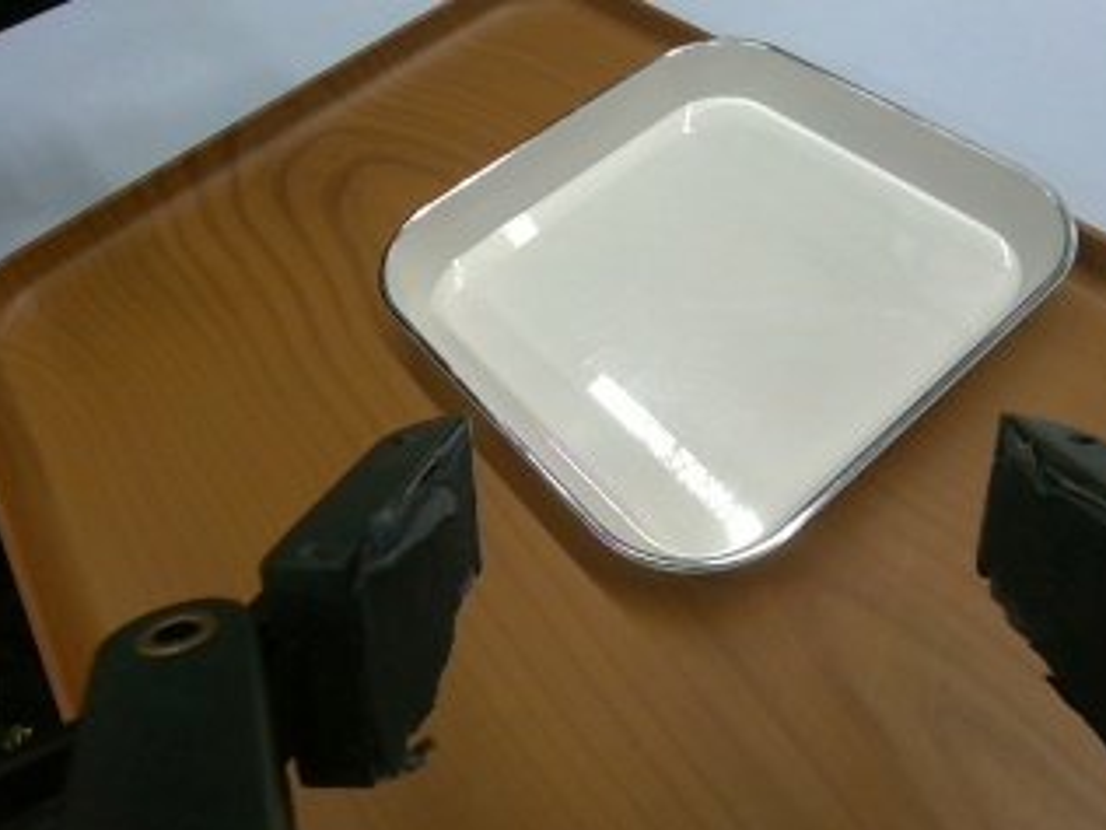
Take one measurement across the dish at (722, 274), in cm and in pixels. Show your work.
True span: about 15.1 cm
Edges: (522, 450), (891, 105)
Apparent span = sqrt((891 - 522)^2 + (450 - 105)^2) = 505 px
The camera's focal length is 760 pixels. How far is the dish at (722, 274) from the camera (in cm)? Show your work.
Distance = focal length * true span / apparent span = 760 * 15.1 / 505 = 22.7 cm
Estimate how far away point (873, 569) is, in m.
0.172
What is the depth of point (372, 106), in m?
0.298
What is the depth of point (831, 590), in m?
0.171
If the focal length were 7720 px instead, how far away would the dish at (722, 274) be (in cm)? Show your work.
Distance = focal length * true span / apparent span = 7720 * 15.1 / 505 = 230.8 cm
